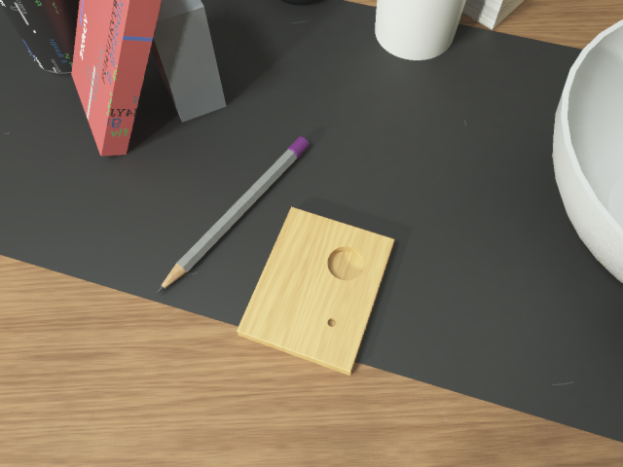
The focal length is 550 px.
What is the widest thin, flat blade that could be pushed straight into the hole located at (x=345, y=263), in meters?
0.021
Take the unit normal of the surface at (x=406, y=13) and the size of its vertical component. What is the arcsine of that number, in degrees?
1
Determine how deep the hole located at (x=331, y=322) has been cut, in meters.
0.005
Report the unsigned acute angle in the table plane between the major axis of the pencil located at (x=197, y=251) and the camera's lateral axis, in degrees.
52
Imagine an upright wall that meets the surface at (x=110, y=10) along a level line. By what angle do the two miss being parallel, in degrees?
27
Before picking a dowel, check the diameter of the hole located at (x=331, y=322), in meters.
0.005
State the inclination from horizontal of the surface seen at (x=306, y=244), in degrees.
0
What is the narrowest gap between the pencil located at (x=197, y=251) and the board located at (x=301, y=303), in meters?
0.021
